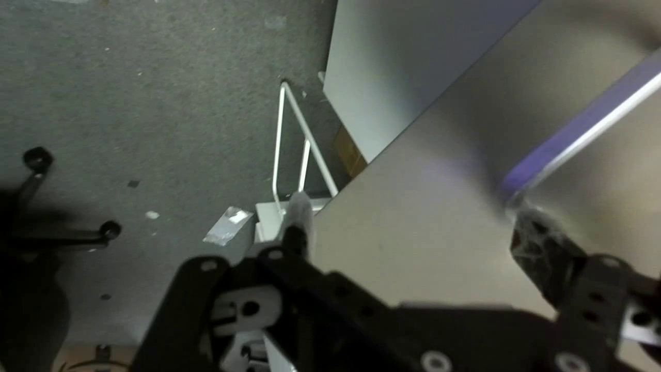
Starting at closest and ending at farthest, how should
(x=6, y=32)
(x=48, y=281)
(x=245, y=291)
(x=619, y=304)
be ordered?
(x=619, y=304)
(x=245, y=291)
(x=6, y=32)
(x=48, y=281)

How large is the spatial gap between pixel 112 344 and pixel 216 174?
122.3 centimetres

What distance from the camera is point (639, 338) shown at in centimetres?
11.4

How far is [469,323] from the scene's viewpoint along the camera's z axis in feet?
0.297

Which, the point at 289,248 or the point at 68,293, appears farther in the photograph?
the point at 68,293

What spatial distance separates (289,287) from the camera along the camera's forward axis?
9.8 centimetres

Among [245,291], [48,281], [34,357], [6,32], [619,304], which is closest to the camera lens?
[619,304]

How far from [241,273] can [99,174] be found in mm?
1391

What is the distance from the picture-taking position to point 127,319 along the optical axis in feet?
6.107

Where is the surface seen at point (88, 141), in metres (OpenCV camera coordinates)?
(-0.764, -0.140, 1.185)

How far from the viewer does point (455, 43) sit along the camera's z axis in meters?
0.609

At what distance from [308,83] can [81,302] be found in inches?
55.05

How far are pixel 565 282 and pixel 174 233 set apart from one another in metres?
1.632

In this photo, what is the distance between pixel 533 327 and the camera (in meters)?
0.089

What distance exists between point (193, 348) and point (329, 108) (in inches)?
54.06

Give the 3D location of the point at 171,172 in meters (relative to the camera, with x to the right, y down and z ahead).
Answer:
(-0.582, -0.047, 1.364)

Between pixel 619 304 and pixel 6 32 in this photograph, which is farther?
pixel 6 32

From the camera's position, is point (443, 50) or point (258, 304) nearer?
point (258, 304)

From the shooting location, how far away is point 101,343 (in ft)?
6.324

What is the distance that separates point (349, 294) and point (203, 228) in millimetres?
1630

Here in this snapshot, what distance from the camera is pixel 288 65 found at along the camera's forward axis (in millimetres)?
1237

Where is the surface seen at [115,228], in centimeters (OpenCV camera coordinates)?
(-82.6, 16.0, 144.1)

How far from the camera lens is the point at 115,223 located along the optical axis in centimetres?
143.5
